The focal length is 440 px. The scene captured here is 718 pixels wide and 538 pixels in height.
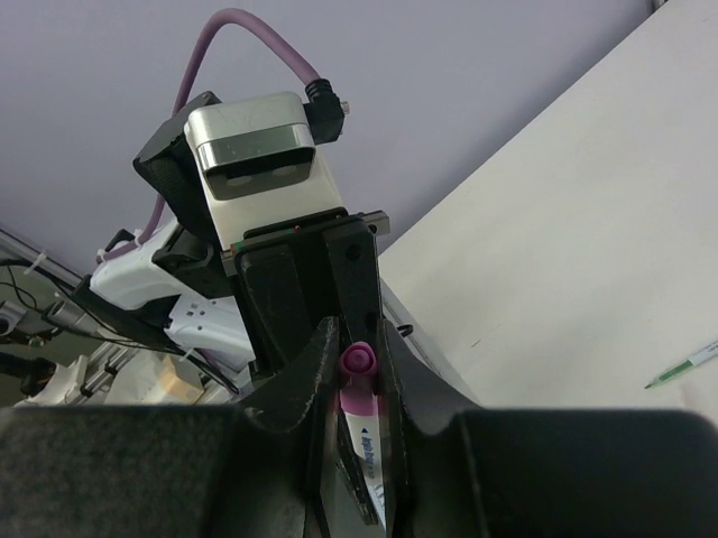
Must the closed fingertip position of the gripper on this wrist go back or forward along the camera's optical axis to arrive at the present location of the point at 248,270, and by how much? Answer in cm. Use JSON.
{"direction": "forward", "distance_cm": 2.9}

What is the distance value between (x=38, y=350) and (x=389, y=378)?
1.43m

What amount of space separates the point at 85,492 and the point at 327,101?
0.16 m

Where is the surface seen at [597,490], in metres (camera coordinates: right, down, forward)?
(0.016, 0.015, 0.030)

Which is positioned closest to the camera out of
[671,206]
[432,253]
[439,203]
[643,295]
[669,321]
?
[669,321]

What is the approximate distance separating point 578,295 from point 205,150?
0.48 m

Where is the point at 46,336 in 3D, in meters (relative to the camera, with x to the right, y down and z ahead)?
(-0.799, 0.159, 1.095)

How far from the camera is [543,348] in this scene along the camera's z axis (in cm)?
50.7

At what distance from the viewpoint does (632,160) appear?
587mm

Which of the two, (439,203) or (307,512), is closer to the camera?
(307,512)

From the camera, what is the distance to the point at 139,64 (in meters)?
0.55

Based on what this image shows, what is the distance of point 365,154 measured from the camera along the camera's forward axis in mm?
724

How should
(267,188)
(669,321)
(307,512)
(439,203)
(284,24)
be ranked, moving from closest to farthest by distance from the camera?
1. (307,512)
2. (267,188)
3. (669,321)
4. (284,24)
5. (439,203)

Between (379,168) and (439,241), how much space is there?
6.34 inches

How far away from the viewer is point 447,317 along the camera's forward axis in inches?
24.23

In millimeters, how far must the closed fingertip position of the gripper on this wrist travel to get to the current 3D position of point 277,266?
52

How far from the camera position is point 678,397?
15.78 inches

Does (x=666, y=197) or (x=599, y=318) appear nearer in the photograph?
(x=599, y=318)

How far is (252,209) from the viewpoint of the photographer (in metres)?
0.19

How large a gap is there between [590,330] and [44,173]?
2.317 feet

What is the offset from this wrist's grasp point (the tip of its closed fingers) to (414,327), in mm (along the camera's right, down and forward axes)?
(76, 59, 489)

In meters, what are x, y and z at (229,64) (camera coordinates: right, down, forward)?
(-0.180, -0.281, 0.586)

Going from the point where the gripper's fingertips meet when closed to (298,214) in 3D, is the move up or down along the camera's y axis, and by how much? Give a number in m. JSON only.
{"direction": "up", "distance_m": 0.046}

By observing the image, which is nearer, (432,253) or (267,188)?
(267,188)

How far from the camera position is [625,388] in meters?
0.43

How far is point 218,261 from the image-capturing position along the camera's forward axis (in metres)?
0.30

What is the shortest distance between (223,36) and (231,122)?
50.7cm
